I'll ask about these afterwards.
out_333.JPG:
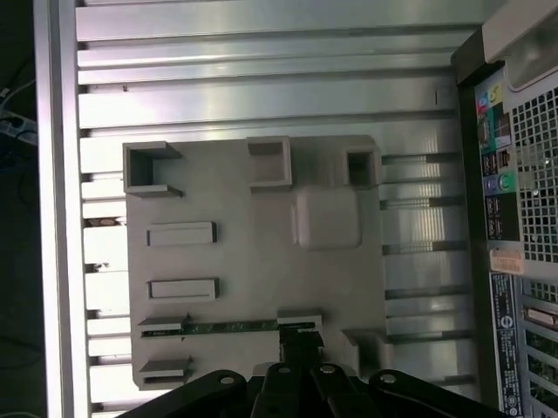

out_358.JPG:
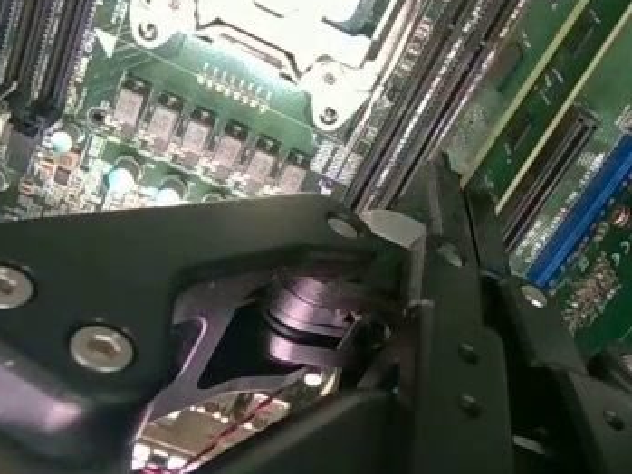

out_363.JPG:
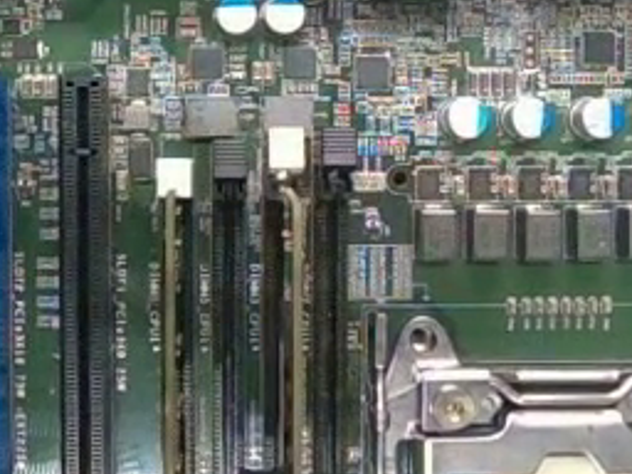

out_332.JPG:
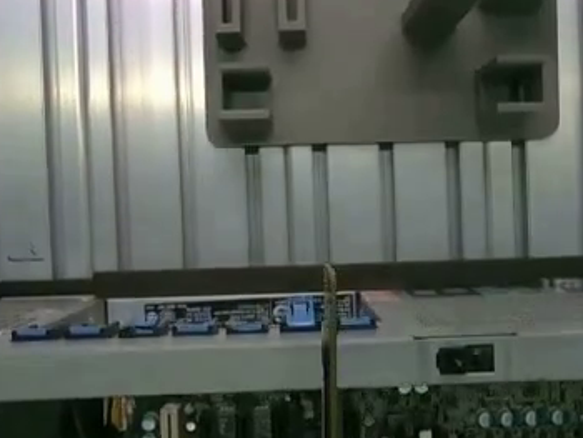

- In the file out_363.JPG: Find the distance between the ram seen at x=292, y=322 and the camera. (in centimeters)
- 19.7 cm
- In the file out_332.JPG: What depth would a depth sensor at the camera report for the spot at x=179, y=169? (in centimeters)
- 39.5 cm
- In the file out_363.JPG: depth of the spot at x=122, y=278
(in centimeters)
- 19.7 cm
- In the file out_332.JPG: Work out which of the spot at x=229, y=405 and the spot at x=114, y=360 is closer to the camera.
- The spot at x=114, y=360
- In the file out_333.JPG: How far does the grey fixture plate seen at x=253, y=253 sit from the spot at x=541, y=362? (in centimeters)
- 23.8 cm
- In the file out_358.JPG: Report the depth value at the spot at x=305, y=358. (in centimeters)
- 11.1 cm
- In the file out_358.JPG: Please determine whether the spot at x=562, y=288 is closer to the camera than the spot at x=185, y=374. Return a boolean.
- False
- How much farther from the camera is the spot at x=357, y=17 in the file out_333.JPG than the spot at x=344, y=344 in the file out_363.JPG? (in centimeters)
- 11.1 cm
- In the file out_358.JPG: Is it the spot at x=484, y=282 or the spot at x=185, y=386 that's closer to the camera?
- The spot at x=185, y=386
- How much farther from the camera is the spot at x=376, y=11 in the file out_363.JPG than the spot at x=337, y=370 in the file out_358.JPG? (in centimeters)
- 7.9 cm
